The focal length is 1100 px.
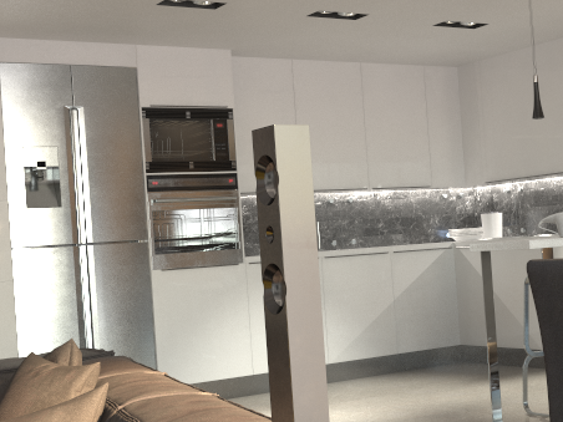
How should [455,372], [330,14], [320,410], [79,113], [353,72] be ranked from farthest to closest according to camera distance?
1. [353,72]
2. [455,372]
3. [79,113]
4. [330,14]
5. [320,410]

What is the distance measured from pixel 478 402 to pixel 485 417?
0.57 m

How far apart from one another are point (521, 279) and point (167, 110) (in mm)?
2842

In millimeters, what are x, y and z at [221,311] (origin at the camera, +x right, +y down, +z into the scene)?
(-413, 714, 7989)

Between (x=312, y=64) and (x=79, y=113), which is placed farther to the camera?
(x=312, y=64)

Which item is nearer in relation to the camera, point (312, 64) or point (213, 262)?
point (213, 262)

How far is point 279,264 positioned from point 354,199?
717cm

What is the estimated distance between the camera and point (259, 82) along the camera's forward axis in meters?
8.51

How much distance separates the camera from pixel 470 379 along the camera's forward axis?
25.7 ft

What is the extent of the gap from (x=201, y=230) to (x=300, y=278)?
5941 millimetres

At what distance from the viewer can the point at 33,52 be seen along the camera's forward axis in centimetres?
753

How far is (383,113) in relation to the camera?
8983 mm

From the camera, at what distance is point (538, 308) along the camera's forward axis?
290cm

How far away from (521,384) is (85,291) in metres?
2.97

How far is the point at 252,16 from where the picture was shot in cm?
703

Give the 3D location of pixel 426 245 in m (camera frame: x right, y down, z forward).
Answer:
(1.15, 0.28, 8.80)

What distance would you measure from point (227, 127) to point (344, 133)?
112cm

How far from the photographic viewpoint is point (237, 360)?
8.02 metres

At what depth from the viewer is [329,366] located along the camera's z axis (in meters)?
8.39

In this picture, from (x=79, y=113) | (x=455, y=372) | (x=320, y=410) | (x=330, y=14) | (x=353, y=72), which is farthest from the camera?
(x=353, y=72)

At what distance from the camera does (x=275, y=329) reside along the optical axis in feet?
6.85

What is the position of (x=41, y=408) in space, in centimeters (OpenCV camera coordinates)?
(-68, 57, 336)

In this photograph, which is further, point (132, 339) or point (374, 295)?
point (374, 295)
